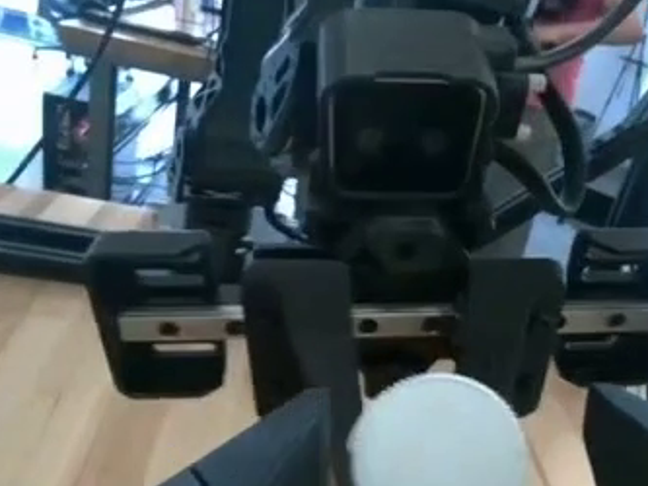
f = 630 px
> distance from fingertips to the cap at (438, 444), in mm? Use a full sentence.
Measured from the fingertips, the cap at (438, 444) is 9 mm away.
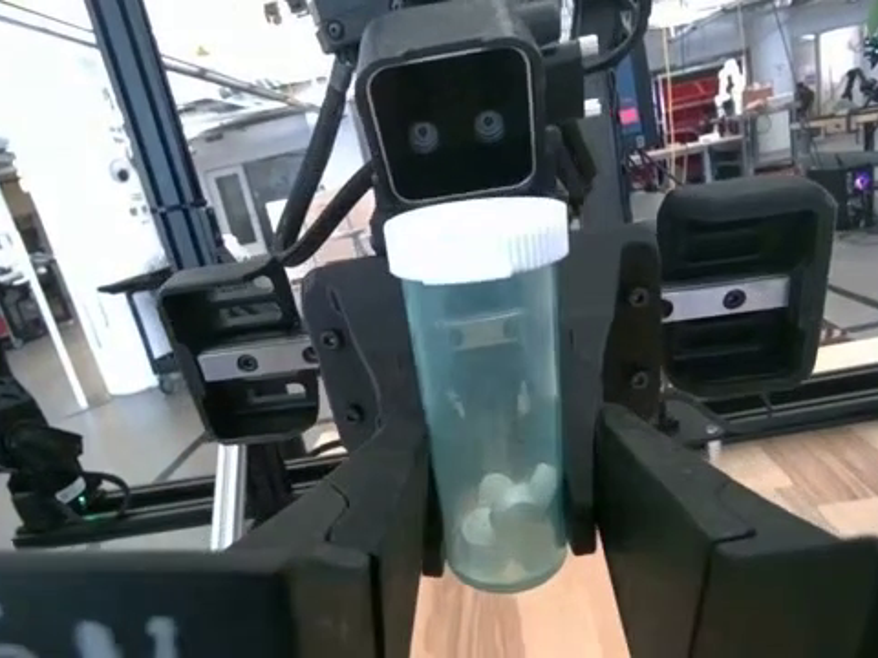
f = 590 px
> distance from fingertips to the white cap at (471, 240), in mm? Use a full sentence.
Measured from the fingertips, the white cap at (471, 240) is 41 mm away.
